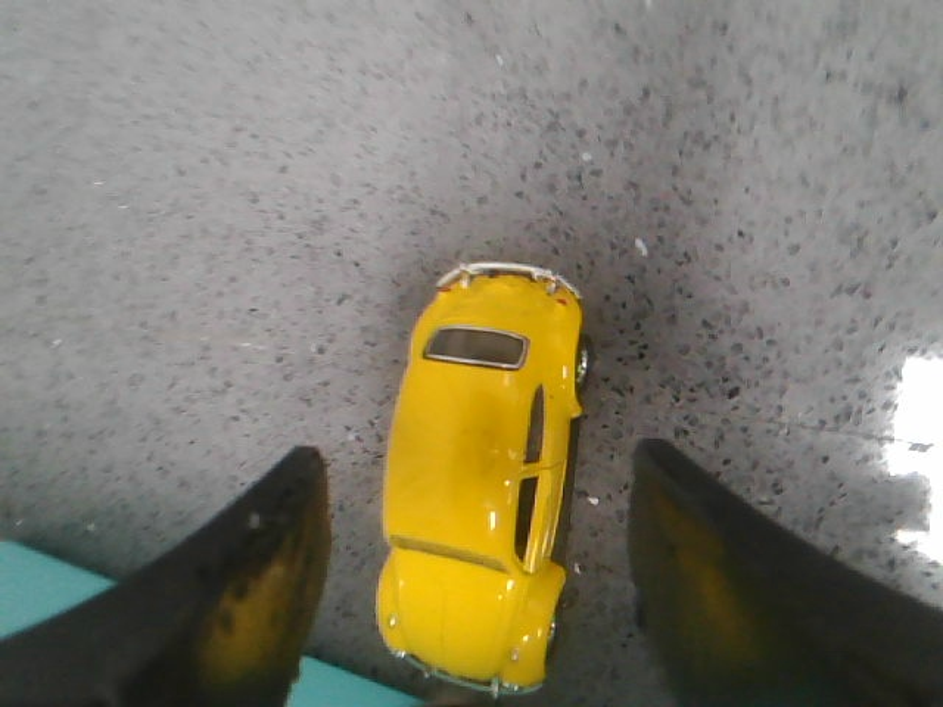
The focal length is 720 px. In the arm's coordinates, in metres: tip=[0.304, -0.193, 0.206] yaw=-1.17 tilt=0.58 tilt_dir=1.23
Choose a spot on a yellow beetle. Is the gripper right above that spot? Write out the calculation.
Yellow beetle: at (479, 457)
Spot straight below the gripper: (602, 457)
Gap right in the image ~ -0.019 m
Gap up in the image ~ 0.004 m
Image right, in the arm's axes = (cos(yaw), sin(yaw)) = (cos(-1.17), sin(-1.17)) = (0.390, -0.921)
Image up, in the arm's axes = (-sin(yaw), cos(yaw)) = (0.921, 0.390)
Move = gap right * image right + gap up * image up = -0.019 * (0.390, -0.921) + 0.004 * (0.921, 0.390) = (-0.004, 0.019) m
Goal = tip + move = (0.304, -0.193) + (-0.004, 0.019) = (0.300, -0.174) m
Length of the move = sqrt((-0.004)**2 + 0.019**2) = 0.019 m
Lined up (within 0.02 m)? 0.019 < 0.02, so yes
